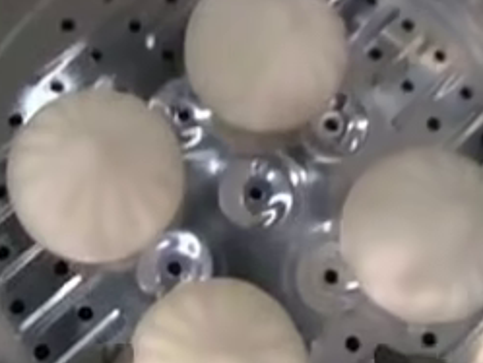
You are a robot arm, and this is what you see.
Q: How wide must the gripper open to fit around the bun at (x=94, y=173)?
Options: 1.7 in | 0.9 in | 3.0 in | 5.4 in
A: 3.0 in
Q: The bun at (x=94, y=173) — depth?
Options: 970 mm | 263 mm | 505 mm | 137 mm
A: 263 mm
